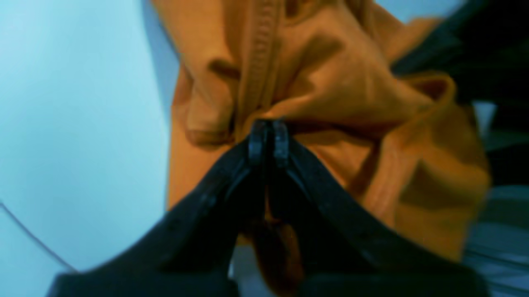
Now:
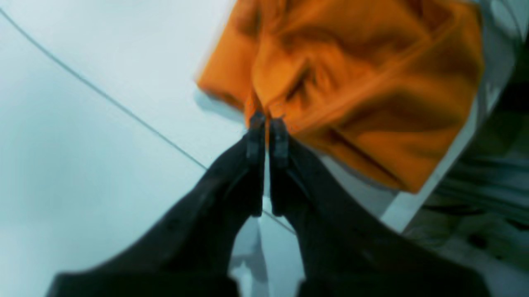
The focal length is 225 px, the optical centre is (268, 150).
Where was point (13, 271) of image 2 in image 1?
out of view
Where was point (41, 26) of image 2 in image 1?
out of view
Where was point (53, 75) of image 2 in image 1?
out of view
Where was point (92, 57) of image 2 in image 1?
out of view
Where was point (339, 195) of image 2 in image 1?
on the gripper
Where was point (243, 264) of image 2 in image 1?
out of view
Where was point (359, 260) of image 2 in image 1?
on the gripper
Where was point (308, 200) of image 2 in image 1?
on the gripper
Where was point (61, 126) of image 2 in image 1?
out of view
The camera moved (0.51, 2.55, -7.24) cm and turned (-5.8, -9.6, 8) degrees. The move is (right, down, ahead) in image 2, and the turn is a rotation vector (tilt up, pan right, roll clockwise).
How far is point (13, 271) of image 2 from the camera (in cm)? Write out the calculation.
Match in image 1: out of view, so can't triangulate
Depth by eye ~ 15.8 cm
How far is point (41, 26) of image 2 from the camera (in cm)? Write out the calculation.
Match in image 1: out of view, so can't triangulate
Depth by eye ~ 14.4 cm
